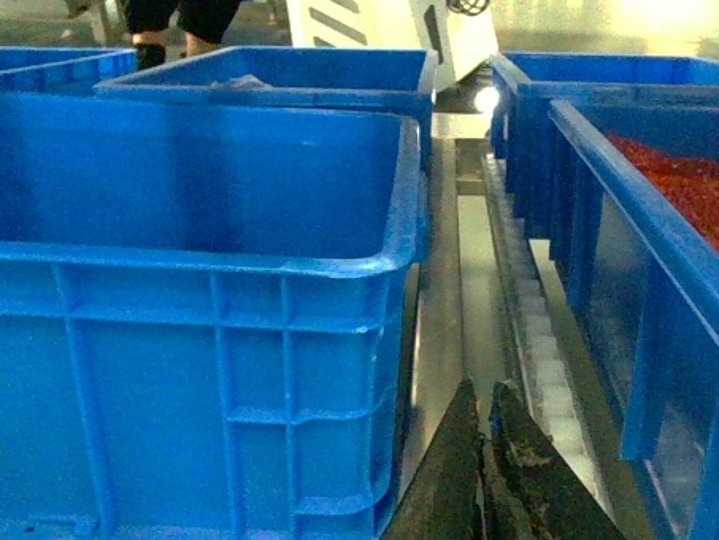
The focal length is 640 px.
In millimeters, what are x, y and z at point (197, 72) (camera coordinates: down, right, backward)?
(-277, -224, -905)

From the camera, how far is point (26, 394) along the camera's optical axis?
29.7 centimetres

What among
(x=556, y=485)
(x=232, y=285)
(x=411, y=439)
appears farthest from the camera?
(x=411, y=439)

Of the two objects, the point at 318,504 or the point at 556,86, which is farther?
the point at 556,86

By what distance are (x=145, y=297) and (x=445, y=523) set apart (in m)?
0.22

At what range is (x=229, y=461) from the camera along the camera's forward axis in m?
0.30

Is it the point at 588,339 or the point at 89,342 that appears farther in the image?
the point at 588,339

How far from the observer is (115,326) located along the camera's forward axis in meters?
0.28

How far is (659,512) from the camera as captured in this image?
330mm

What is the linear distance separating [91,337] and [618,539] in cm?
25.2

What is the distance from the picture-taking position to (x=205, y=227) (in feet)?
1.99

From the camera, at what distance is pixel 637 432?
13.96 inches

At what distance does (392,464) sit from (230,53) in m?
0.83

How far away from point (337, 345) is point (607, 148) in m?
0.26

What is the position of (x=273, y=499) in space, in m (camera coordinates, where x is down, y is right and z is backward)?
(0.109, -0.040, -0.312)

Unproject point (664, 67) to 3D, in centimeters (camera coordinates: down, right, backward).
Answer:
(-32.9, 49.5, -98.6)

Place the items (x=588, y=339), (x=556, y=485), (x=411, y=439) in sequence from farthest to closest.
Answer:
(x=588, y=339)
(x=411, y=439)
(x=556, y=485)

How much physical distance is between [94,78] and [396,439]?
0.86 metres

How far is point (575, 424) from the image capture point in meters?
0.42

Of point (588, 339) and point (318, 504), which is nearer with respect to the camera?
point (318, 504)

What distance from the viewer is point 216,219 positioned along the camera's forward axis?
1.978 ft

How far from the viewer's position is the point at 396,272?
0.26m

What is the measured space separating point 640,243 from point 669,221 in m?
0.07
